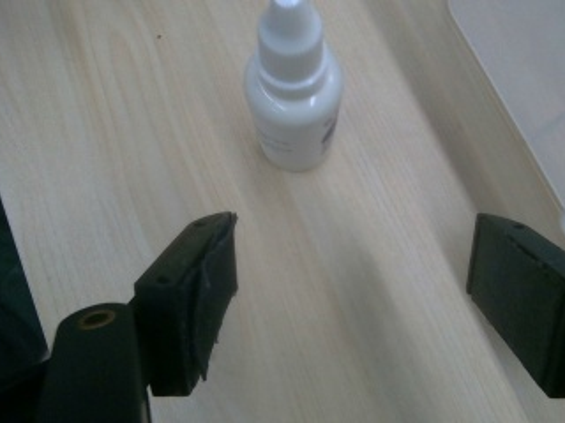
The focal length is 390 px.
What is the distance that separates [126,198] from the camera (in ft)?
0.537

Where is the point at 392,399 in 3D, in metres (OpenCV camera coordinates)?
(0.043, 0.073, 0.145)

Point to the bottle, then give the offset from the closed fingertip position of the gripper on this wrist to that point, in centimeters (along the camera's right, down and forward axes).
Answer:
(293, 90), offset (-1.6, -4.2, 0.2)

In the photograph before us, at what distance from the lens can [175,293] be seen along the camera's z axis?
6.8 cm

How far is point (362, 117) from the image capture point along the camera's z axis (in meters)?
0.165

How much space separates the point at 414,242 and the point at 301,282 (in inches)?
1.94

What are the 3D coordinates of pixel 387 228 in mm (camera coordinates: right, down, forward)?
(44, 7, 156)

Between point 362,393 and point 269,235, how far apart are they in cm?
7.2

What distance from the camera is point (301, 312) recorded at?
152mm

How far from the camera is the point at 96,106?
0.171m

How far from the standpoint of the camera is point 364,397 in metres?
0.145

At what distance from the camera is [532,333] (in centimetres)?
7.3

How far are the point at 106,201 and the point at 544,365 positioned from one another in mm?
158

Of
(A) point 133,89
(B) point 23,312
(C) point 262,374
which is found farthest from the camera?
(B) point 23,312

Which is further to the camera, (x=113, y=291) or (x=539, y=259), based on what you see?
(x=113, y=291)

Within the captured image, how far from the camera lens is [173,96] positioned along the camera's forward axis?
0.171 meters

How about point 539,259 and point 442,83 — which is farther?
point 442,83

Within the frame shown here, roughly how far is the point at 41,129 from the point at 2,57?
0.038 meters
